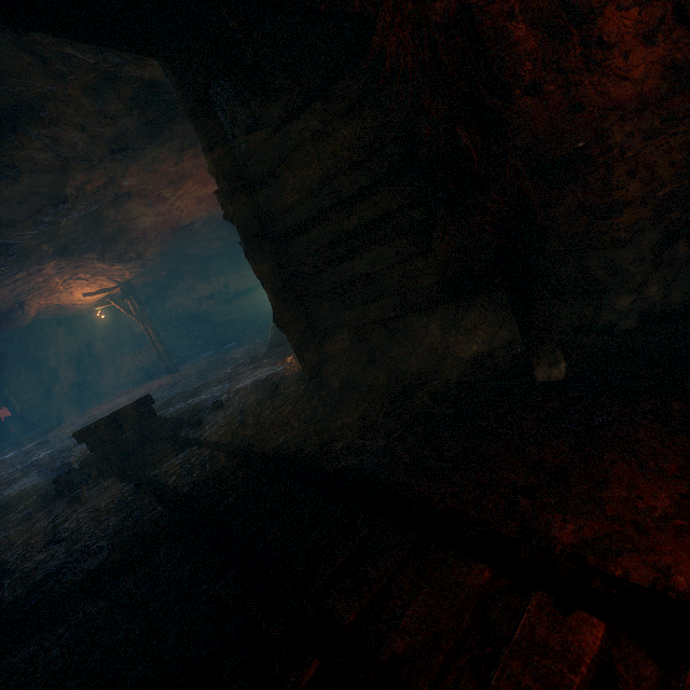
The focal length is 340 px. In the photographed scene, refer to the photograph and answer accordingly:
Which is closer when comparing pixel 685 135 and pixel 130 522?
pixel 685 135

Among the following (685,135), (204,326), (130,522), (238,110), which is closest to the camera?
(685,135)

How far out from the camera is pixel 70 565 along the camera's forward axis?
9.80 ft

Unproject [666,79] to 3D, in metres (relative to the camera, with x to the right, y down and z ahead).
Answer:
(2.16, -1.78, 2.32)

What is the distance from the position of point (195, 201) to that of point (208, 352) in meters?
11.7

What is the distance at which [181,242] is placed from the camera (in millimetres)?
14227

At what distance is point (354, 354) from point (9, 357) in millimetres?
23279

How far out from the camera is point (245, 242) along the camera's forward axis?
4.11 m

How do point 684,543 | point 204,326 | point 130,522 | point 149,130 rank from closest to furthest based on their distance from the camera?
point 684,543 → point 130,522 → point 149,130 → point 204,326

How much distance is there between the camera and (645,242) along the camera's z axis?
289 cm

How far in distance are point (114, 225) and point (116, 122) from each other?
16.1 feet

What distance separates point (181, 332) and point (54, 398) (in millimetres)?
7713

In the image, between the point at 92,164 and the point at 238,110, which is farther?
the point at 92,164

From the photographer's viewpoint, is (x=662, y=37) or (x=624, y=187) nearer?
(x=662, y=37)

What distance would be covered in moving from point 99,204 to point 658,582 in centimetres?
1024

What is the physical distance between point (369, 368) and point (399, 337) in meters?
0.53

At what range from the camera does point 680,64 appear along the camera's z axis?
2270 mm

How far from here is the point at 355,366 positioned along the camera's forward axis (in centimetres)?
427

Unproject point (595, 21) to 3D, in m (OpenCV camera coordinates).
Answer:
(1.62, -2.10, 2.23)

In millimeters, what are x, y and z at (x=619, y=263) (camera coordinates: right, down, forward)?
(2377, -705, 2988)

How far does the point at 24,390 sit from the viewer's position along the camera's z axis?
18.9 metres

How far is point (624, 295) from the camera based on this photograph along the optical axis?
3.08 meters

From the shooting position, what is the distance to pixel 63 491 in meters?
5.24
